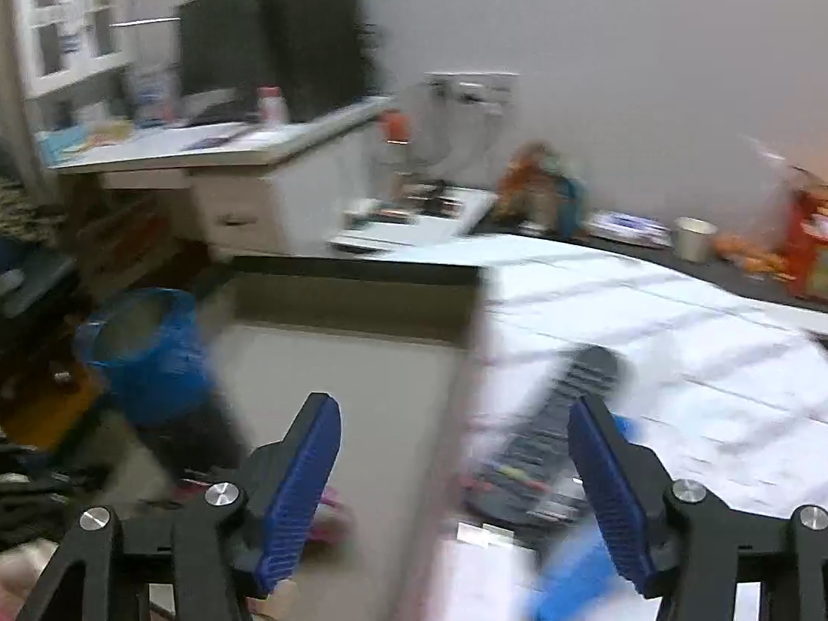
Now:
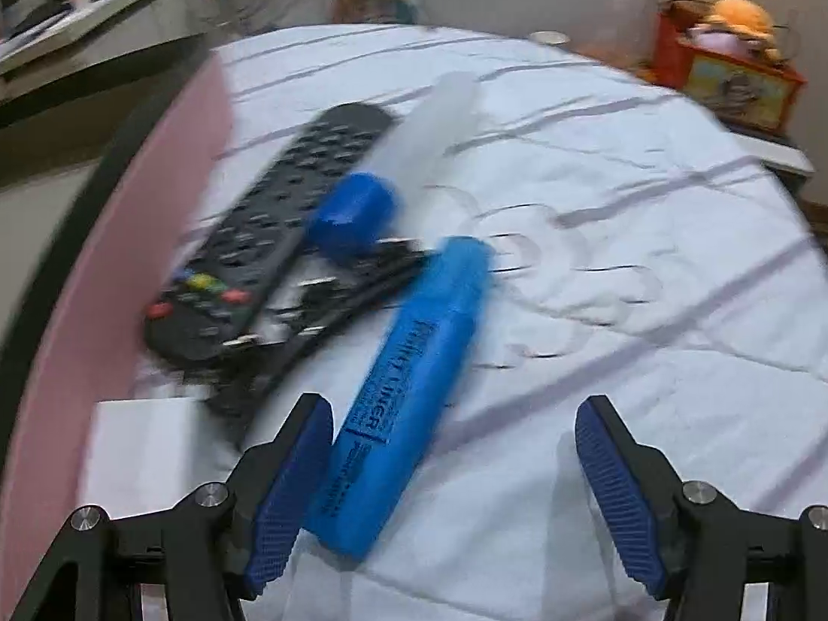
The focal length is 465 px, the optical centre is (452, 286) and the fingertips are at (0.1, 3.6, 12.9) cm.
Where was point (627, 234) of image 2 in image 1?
[763, 459]
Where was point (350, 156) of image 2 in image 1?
[602, 395]
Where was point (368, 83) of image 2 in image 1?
[594, 318]
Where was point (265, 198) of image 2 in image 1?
[551, 419]
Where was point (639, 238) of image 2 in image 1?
[769, 462]
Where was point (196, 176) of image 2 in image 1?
[468, 377]
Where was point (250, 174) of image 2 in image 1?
[522, 390]
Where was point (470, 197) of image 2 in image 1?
[670, 428]
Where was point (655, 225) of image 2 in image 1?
[780, 453]
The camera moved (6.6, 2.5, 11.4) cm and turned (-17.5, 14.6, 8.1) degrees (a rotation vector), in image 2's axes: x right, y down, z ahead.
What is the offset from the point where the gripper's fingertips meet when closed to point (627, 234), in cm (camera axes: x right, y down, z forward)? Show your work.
In image 1: (763, 459)
Lens distortion: too large to triangulate
Depth ≈ 17.5 cm
Right of the camera ≈ 7.0 cm
Down from the camera ≈ -2.1 cm
Offset = (right, down, depth) − fingertips = (7.0, -2.1, 17.5) − (0.1, 3.6, 12.9) = (6.9, -5.7, 4.6) cm
If I closed now, would that point be between the fingertips? no
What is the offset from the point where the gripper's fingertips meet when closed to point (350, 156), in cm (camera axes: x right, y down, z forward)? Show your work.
In image 1: (602, 395)
Lens distortion: too large to triangulate
Depth ≈ 19.0 cm
Right of the camera ≈ -4.4 cm
Down from the camera ≈ -5.6 cm
Offset = (right, down, depth) − fingertips = (-4.4, -5.6, 19.0) − (0.1, 3.6, 12.9) = (-4.5, -9.2, 6.1) cm
If I closed now, would that point be between the fingertips? no
